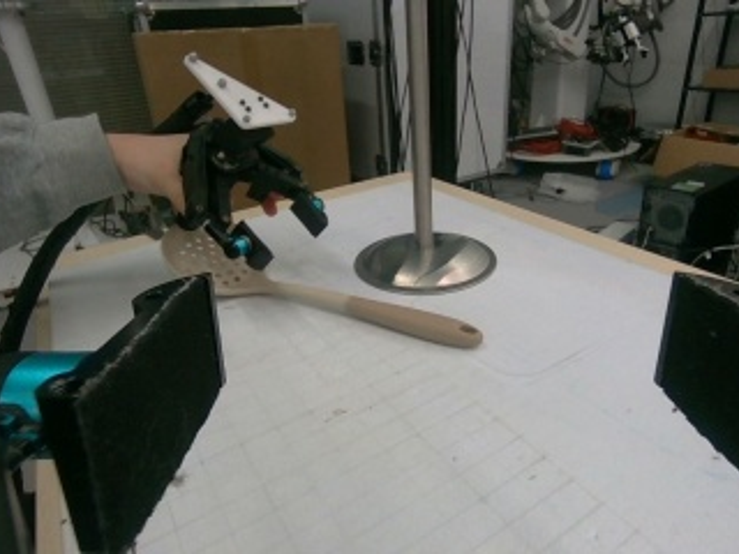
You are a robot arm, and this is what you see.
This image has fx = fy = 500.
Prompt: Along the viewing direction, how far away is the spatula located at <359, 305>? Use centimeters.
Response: 43.3 cm

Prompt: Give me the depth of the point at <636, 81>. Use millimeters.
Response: 3375 mm

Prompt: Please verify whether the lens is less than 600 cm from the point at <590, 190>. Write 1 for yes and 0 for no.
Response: 1

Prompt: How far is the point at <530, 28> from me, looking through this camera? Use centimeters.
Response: 303.8 cm

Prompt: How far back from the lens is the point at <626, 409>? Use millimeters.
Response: 312 mm

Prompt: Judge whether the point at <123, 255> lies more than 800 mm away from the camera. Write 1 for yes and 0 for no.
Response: 0

